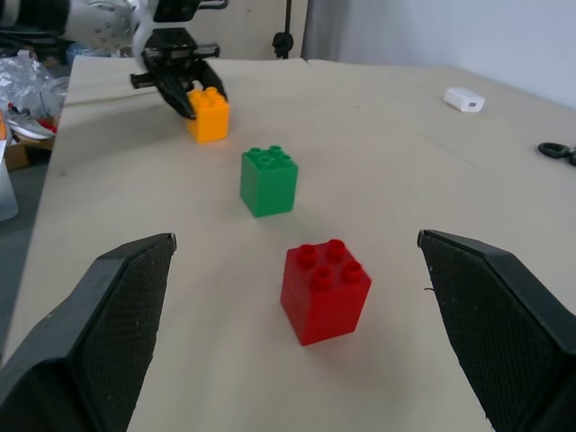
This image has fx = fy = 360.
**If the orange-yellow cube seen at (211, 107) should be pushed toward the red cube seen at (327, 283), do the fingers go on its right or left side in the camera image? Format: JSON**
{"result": "left"}

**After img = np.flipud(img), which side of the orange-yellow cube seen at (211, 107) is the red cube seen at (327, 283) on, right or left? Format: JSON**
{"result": "right"}

